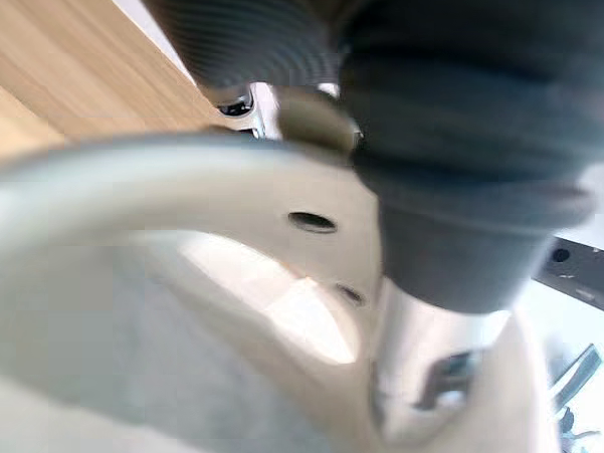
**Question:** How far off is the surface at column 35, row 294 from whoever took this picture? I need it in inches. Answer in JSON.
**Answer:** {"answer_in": 3.4}

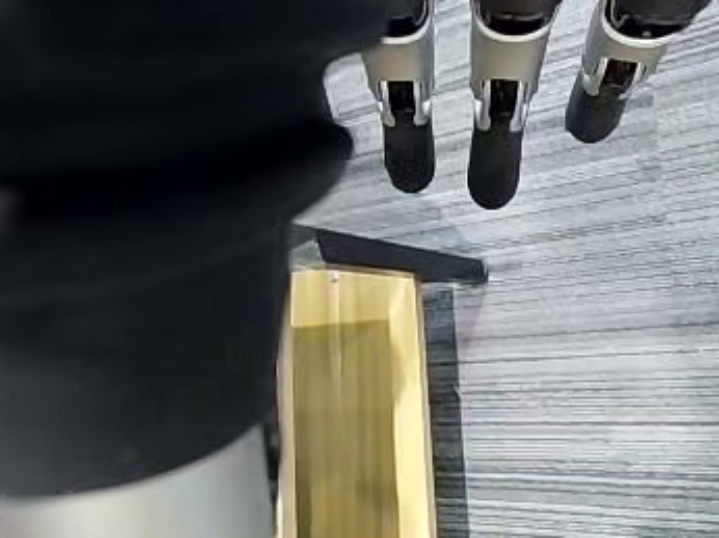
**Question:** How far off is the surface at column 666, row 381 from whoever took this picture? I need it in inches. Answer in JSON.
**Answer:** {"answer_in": 20.7}

